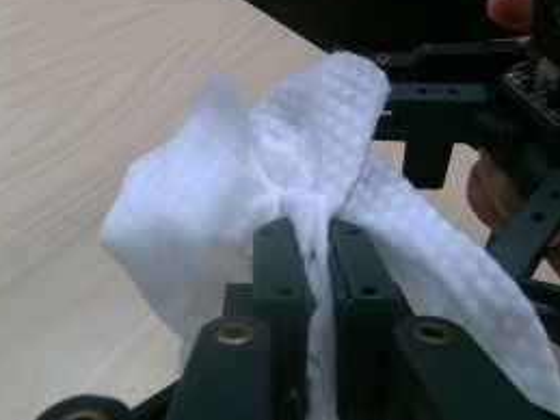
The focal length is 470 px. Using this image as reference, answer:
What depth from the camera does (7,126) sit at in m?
0.273

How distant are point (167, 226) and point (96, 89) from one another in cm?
24.1

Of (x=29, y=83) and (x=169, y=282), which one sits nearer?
(x=169, y=282)

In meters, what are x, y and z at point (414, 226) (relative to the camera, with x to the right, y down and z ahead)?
(0.030, 0.004, 0.105)

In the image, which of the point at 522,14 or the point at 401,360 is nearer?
the point at 401,360

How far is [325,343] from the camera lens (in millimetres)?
86

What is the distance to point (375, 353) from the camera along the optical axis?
78 mm

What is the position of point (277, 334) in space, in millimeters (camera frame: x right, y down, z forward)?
(0, 21, 77)

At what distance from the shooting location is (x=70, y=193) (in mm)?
258

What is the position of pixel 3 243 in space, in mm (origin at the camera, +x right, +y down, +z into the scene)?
(-137, 17, 226)

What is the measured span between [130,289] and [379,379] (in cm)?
18.3

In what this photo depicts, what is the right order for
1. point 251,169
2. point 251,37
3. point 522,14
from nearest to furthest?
point 251,169 < point 522,14 < point 251,37

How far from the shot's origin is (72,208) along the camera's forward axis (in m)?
0.253

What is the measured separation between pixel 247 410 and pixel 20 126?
0.915 feet

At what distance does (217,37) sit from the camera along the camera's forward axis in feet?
1.359

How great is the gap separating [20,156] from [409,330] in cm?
25.9

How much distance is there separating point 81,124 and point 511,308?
0.275m

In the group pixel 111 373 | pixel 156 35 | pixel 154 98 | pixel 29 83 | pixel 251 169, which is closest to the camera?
pixel 251 169

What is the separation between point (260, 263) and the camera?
0.087 meters

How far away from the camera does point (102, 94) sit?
319 millimetres

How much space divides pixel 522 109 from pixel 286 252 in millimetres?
112

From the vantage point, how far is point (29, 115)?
11.17 inches
